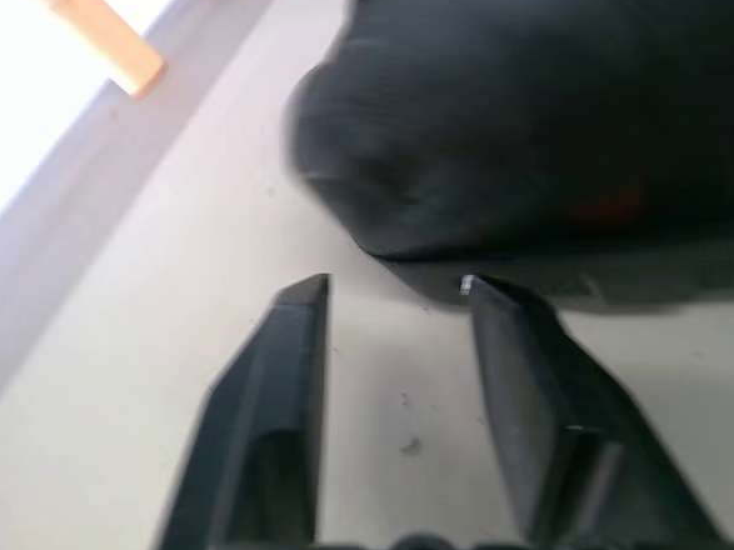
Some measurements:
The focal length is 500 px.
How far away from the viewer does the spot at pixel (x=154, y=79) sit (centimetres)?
44.2
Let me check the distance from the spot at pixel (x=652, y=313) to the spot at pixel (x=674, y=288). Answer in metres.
0.007
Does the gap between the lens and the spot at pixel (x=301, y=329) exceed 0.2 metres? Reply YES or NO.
NO
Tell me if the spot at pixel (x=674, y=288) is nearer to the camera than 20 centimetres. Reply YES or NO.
YES
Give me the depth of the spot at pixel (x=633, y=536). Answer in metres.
0.068
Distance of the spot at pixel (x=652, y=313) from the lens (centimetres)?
10.0
